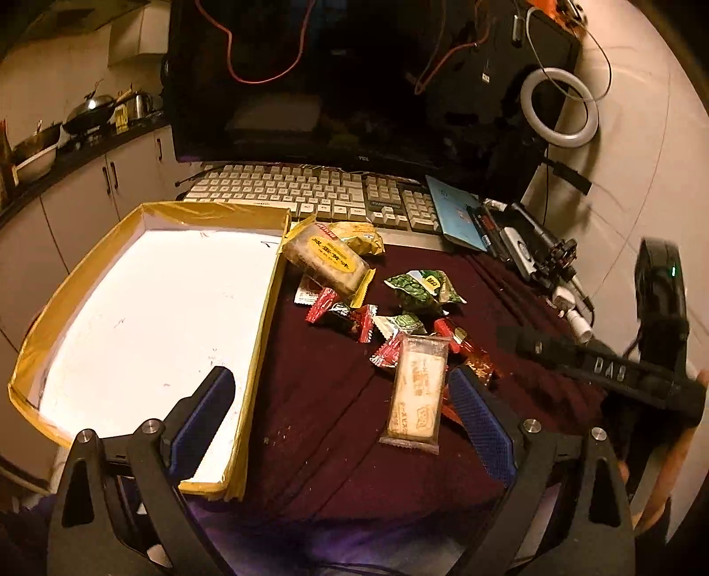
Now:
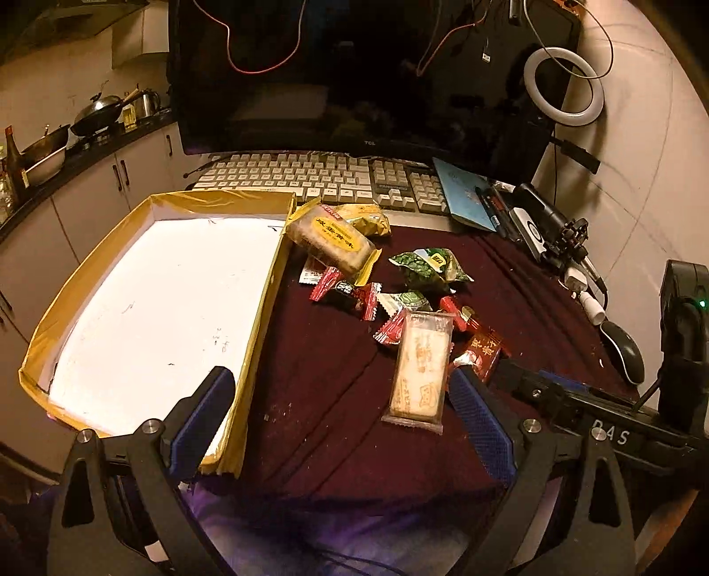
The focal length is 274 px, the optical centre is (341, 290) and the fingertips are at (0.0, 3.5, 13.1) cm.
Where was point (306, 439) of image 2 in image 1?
[307, 462]
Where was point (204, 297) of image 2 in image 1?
[198, 314]
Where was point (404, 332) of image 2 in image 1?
[401, 355]
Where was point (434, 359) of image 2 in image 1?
[430, 382]
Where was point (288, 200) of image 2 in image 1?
[282, 217]
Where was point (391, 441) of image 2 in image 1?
[390, 461]
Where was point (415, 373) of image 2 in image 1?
[412, 396]
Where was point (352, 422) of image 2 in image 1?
[351, 445]
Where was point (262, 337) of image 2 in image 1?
[262, 357]
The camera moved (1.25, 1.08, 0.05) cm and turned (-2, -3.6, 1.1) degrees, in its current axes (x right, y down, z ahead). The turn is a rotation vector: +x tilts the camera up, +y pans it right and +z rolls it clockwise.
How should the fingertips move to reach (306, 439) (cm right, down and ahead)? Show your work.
Same point in image 1: (307, 462)
Lens distortion: significant, but it mostly cancels in the depth
With the camera's turn undone = (307, 462) rotated by (2, 3.6, -1.1) degrees = (328, 449)
Parallax in x = 328 - 306 = 22 px
Pixels from centre = 328 - 341 = -13 px
Depth = (focal length * move right - pixels from centre * move ahead) / parallax = (274 * 1.25 - (-13) * 0.05) / 22 = (342.5 - (-0.65)) / 22 = 343.15 / 22 = 15.6 cm
Right of the camera ~ -2.3 cm
Down from the camera ~ 9.6 cm
From the fingertips = (right, down, depth) - fingertips = (-2.3, 9.6, 15.6) - (0.0, 3.5, 13.1) = (-2.3, 6.1, 2.5) cm
Between the fingers? no
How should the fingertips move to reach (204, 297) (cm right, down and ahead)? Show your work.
Same point in image 1: (198, 314)
Lens distortion: too large to triangulate
Estimated depth ~ 24.3 cm
Right of the camera ~ -13.4 cm
Down from the camera ~ 0.6 cm
From the fingertips = (right, down, depth) - fingertips = (-13.4, 0.6, 24.3) - (0.0, 3.5, 13.1) = (-13.4, -2.9, 11.2) cm
Between the fingers? no
